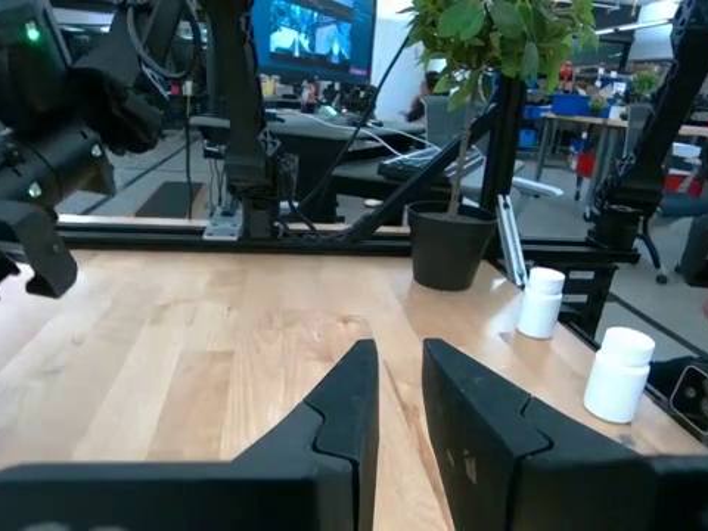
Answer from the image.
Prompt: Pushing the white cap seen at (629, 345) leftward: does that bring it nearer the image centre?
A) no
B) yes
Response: B) yes

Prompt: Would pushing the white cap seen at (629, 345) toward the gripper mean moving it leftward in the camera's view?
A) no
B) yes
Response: B) yes

